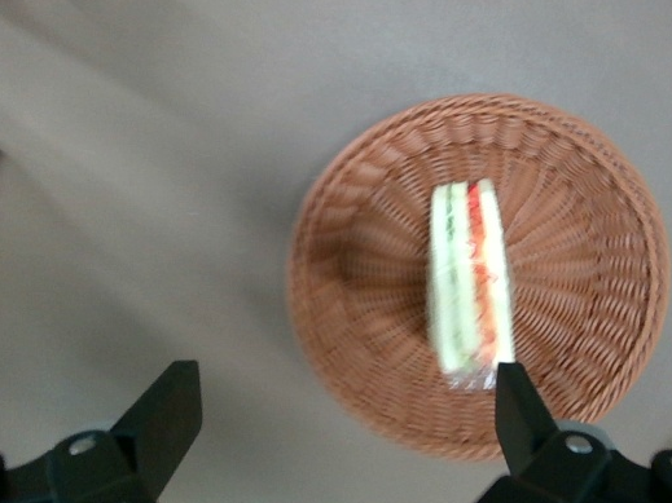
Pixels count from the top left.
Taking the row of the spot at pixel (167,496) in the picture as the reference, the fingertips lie above it.
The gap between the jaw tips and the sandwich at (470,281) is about 7.7 in.
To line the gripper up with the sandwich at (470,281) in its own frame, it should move 2.7 in right and 1.1 in down.
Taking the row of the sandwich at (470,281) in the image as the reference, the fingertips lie below it.
